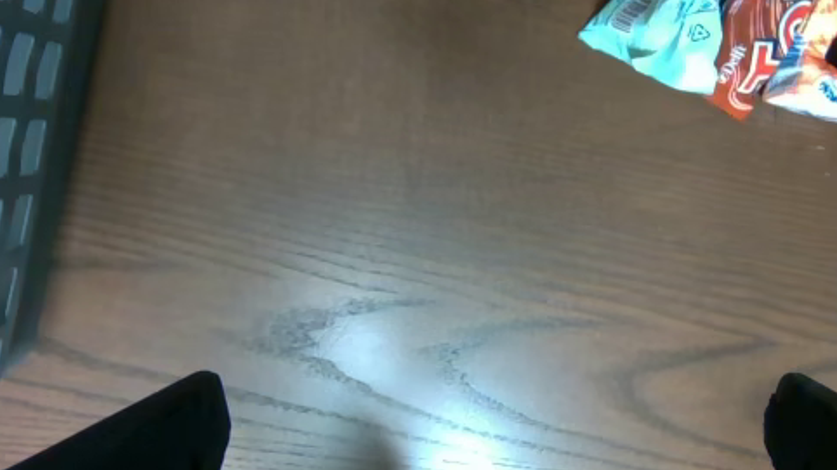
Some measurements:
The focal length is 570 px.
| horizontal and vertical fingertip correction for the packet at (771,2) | 15.0 cm to the right, then 3.7 cm up |
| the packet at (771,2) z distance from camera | 30.5 cm |
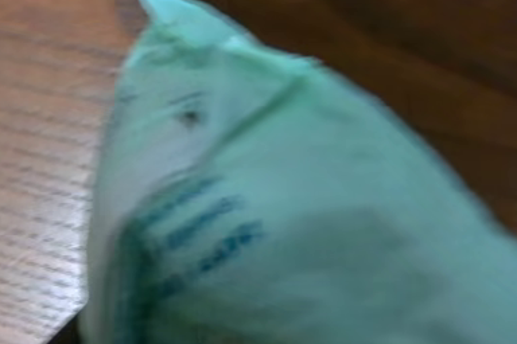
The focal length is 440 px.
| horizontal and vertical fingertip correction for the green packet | 2.3 cm to the right, then 1.7 cm up |
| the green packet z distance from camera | 9.2 cm |
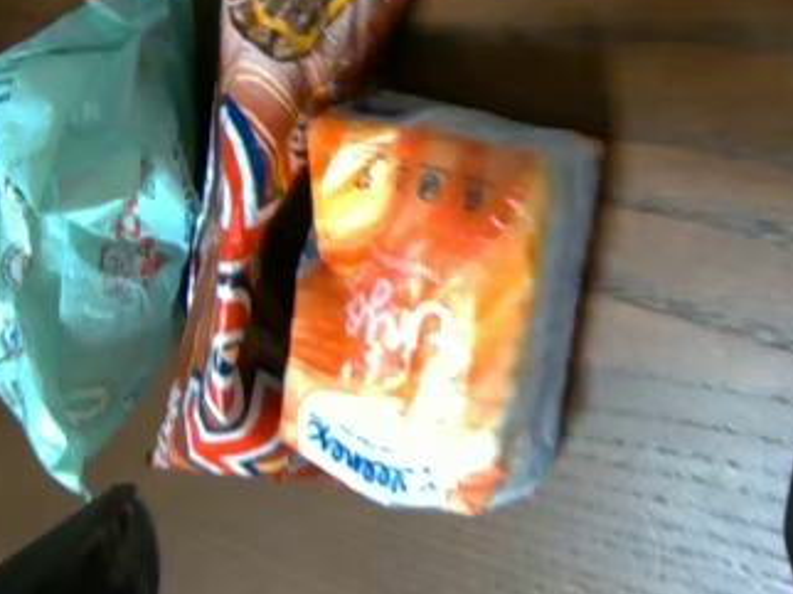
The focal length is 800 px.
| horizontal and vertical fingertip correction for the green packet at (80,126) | 6.9 cm to the left, then 3.0 cm up |
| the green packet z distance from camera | 14.7 cm |
